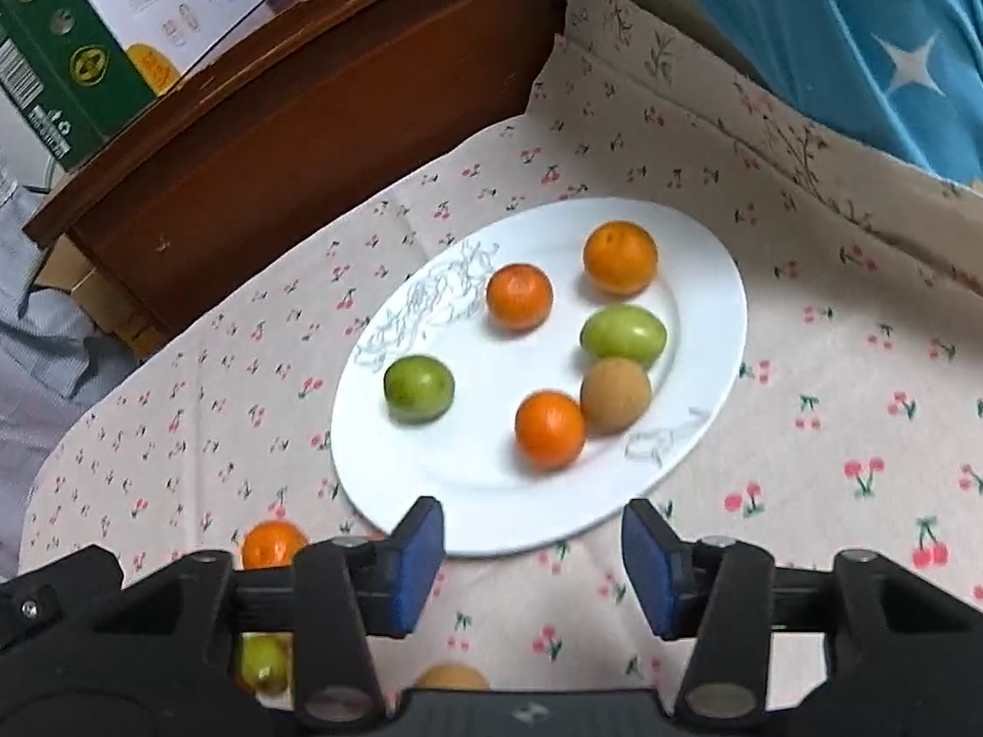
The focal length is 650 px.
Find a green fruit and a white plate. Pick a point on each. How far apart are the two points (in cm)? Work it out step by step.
Green fruit: at (418, 385), depth ≈ 28.5 cm
White plate: at (462, 460), depth ≈ 27.7 cm
Gap across the image ≈ 3.8 cm
Depth gap = 28.5 − 27.7 = 0.8 cm
Total distance = √(gap across the image² + depth gap²) = √(3.8² + 0.8²) = 3.9 cm
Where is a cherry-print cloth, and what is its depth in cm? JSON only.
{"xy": [961, 393], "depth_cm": 19.6}
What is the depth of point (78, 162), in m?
0.396
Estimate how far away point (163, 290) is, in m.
0.498
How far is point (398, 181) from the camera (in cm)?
46.8
